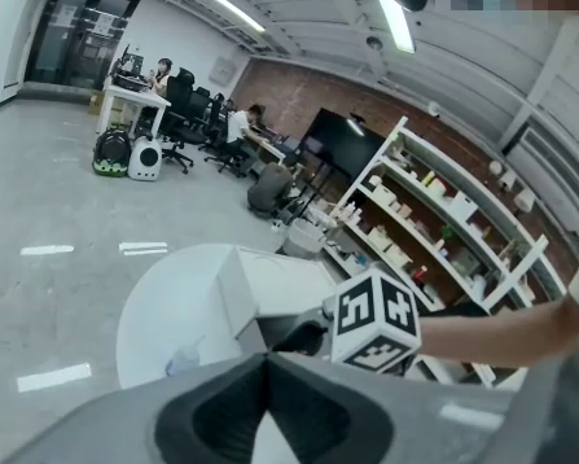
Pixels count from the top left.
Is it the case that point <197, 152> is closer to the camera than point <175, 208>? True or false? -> false
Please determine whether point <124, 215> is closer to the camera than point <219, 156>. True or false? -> true
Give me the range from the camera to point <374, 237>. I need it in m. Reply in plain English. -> The depth of point <374, 237> is 2.18 m.
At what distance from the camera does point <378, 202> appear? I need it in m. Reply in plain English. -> Point <378, 202> appears at a camera distance of 2.19 m.
